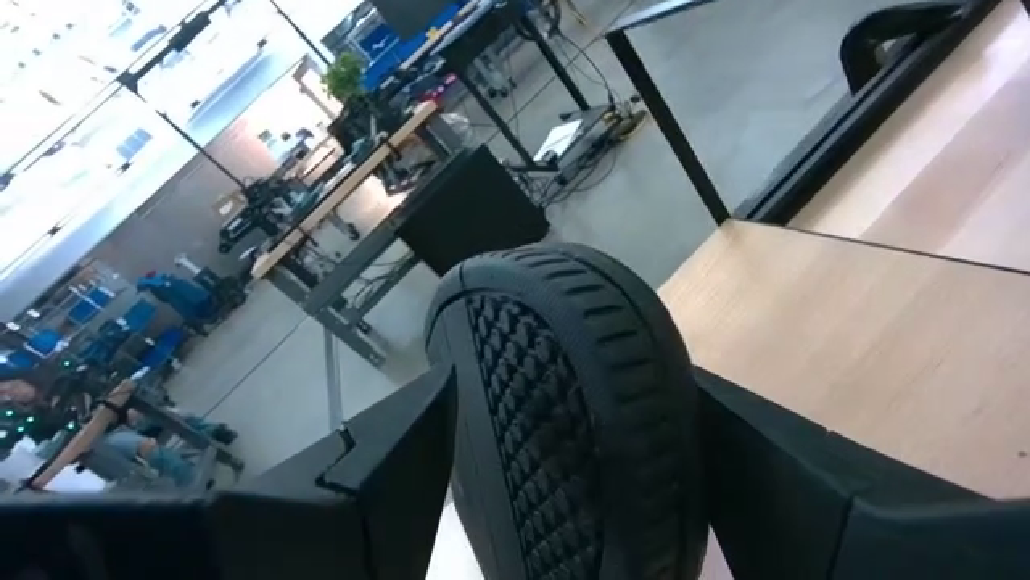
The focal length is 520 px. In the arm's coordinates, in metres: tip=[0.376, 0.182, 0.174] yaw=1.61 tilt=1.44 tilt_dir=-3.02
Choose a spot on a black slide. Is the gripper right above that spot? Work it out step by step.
Black slide: pixel (576, 480)
Going straight down, the gripper lands at: (568, 385)
Error right in the image ≈ -0.002 m
Error up in the image ≈ -0.022 m
Image right, in the arm's axes = (cos(yaw), sin(yaw)) = (cos(1.61), sin(1.61)) = (-0.039, 0.999)
Image up, in the arm's axes = (-sin(yaw), cos(yaw)) = (-0.999, -0.039)
Move = error right × image right + error up × image up = -0.002 × (-0.039, 0.999) + (-0.022) × (-0.999, -0.039) = (0.022, -0.001) m
Target = tip + move = (0.376, 0.182) + (0.022, -0.001) = (0.398, 0.181) m
Distance to move = √(0.022² + (-0.001)²) = 0.022 m
Lined up (within 0.02 m)? 0.022 ≥ 0.02, so no
